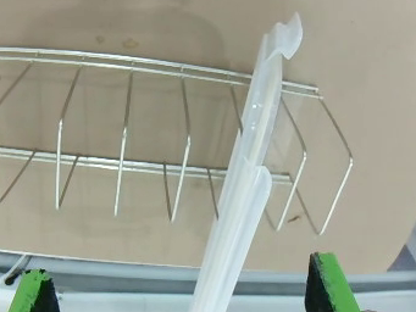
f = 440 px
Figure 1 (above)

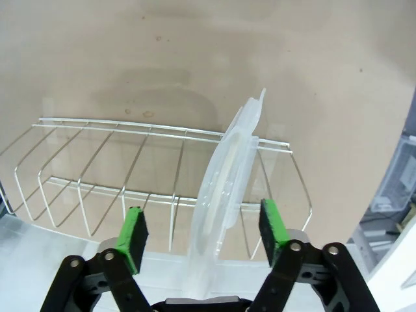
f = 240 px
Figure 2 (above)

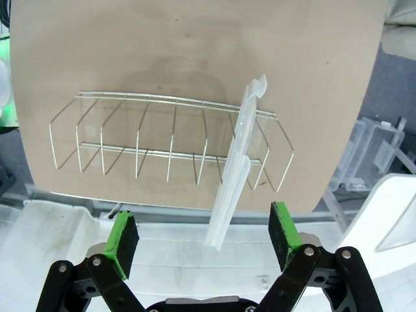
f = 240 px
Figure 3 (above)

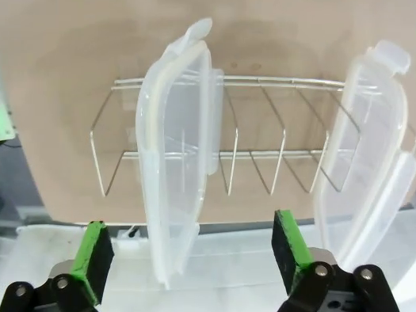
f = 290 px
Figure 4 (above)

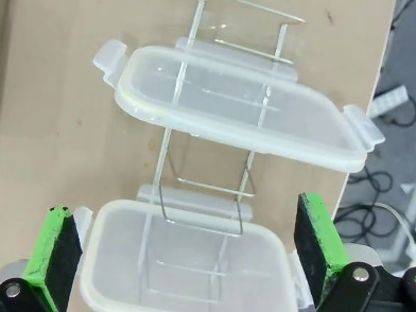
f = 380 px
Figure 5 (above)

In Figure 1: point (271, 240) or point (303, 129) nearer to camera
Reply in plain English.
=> Point (303, 129).
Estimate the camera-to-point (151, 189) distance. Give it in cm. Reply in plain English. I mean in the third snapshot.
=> Around 41.2 cm.
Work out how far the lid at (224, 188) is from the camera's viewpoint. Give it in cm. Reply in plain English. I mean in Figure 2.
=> I'd estimate 10.0 cm.
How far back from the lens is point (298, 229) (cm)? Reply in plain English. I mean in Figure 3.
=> I'd say 173.8 cm.
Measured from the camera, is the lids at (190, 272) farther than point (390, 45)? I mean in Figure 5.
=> No.
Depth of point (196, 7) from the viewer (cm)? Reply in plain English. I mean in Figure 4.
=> Maybe 24.9 cm.
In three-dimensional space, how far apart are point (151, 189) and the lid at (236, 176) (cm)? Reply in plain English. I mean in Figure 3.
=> It comes to 24.2 cm.
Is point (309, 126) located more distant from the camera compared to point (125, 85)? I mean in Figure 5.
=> Yes.
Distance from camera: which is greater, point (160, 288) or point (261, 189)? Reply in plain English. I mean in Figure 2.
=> point (160, 288)
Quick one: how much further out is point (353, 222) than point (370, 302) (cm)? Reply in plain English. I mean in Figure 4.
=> Around 13.0 cm, I think.
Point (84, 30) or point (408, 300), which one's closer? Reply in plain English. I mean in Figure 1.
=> Point (84, 30) is closer to the camera.
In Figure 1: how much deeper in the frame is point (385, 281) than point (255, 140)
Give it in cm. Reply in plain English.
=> 161.8 cm farther.
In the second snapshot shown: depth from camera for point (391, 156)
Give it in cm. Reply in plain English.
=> I'd estimate 25.0 cm.
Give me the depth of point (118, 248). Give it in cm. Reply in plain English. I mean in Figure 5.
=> Point (118, 248) sits about 32.3 cm away.
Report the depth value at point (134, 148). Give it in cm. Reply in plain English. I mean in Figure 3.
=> Estimated at 36.4 cm.
